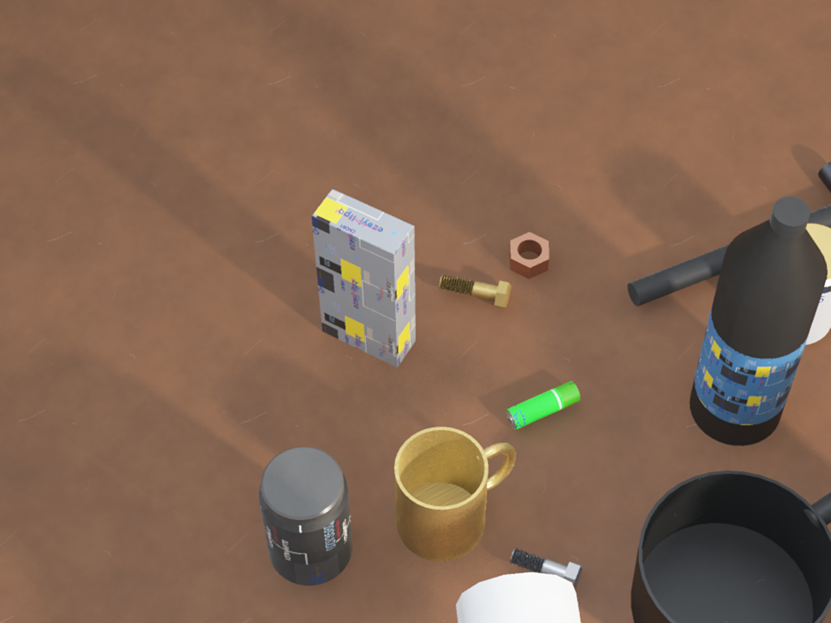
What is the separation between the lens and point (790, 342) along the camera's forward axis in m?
1.500

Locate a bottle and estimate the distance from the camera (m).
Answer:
(758, 327), 1.477 m

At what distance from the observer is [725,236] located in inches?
70.07

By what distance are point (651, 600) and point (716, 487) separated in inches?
5.38

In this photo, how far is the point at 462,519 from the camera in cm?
151.9

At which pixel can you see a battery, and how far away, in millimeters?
[543,405], 1647 millimeters

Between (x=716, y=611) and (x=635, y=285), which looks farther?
(x=635, y=285)

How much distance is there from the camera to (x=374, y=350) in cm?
169.0

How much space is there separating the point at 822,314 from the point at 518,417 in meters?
0.308

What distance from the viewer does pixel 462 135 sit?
6.090ft

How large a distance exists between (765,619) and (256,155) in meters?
0.717

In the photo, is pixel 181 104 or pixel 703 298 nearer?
pixel 703 298

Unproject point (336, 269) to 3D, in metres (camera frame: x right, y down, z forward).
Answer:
(-0.073, -0.039, 1.609)

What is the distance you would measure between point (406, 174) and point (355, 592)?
47.9cm

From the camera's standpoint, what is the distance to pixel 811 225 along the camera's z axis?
64.96 inches

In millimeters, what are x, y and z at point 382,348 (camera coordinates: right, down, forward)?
(-32, 36, 1679)

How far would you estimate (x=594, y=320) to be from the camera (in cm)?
172.4

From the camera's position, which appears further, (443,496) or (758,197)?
(758,197)

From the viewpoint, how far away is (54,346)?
1711mm
